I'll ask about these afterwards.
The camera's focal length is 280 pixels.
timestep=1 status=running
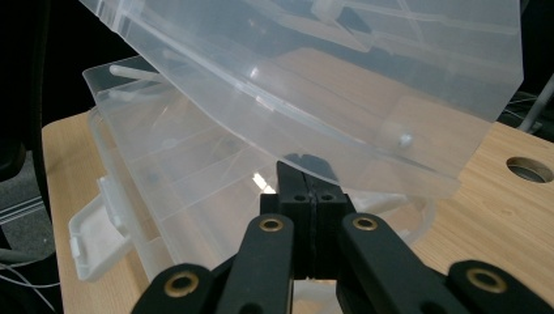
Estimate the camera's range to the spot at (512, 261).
It's about 268 millimeters away.
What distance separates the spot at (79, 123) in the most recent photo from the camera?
Close to 485 millimeters.
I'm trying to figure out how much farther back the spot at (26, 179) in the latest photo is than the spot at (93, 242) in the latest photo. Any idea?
Around 1049 millimeters, I think.
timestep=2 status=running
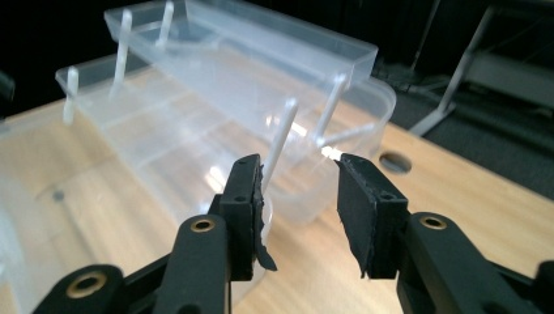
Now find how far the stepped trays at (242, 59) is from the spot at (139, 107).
Roughly 143 millimeters in a straight line.
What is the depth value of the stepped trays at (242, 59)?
356 millimeters, roughly.
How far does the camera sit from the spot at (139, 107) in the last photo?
About 354 millimeters.
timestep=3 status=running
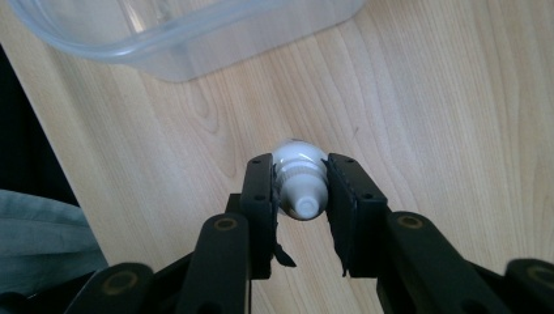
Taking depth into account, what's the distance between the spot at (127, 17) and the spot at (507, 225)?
The distance is about 340 millimeters.
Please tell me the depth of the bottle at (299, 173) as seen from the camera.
About 97 millimeters.
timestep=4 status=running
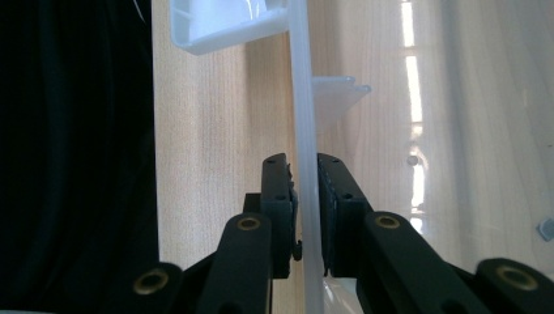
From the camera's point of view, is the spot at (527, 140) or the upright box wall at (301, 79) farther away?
The spot at (527, 140).
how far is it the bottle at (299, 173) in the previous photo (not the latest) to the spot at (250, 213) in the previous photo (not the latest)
Looks like 27 millimeters.
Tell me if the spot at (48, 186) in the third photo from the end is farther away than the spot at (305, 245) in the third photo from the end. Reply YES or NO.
YES
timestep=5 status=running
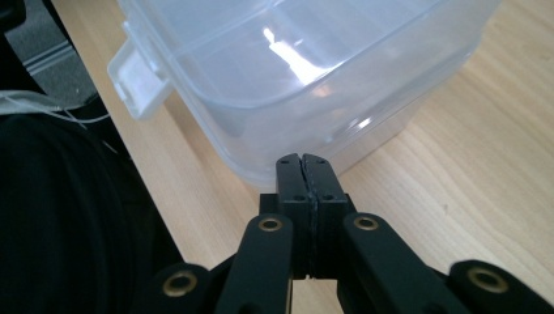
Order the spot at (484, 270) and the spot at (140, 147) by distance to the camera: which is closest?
The spot at (484, 270), I think.
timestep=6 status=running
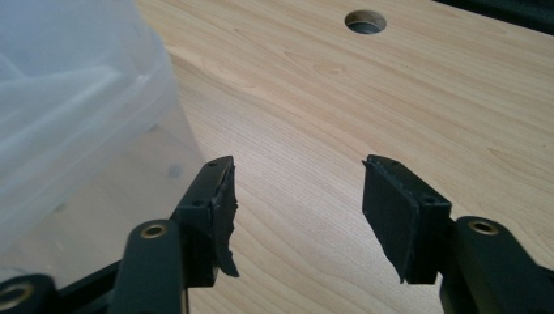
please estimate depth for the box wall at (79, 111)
That's 122 millimeters.
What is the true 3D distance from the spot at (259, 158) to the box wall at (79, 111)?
Around 143 millimeters.
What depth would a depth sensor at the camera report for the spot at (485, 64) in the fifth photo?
Roughly 299 millimeters.
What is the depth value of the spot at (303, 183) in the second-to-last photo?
92 millimeters or so.
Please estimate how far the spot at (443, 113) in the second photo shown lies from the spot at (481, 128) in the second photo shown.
About 211 millimeters apart.
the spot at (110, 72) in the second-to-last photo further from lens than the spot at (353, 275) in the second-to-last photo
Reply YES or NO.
YES
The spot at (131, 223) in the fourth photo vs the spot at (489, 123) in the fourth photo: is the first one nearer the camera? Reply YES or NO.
NO
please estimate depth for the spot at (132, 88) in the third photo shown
208 millimeters or so.
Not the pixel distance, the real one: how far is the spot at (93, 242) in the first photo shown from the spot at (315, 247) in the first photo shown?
About 215 millimeters.
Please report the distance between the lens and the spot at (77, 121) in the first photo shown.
Looks like 492 millimeters.
